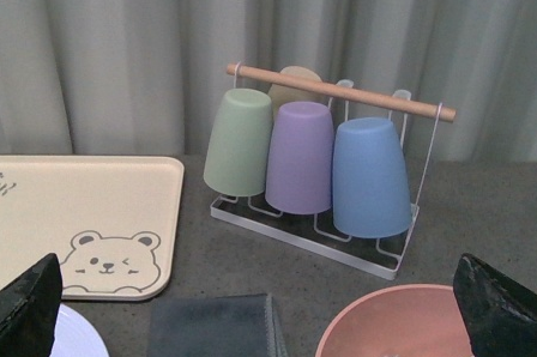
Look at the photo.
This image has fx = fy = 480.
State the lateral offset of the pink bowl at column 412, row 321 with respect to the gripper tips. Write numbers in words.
right by one hundred fifty-two millimetres

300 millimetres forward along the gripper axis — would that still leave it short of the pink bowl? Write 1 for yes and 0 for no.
0

